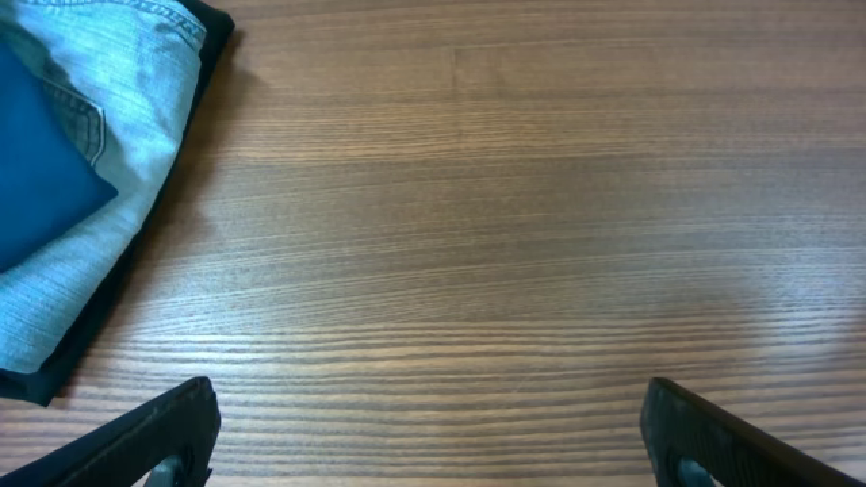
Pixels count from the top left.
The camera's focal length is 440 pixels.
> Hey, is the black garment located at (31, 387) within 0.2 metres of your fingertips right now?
No.
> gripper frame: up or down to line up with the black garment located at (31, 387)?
Down.
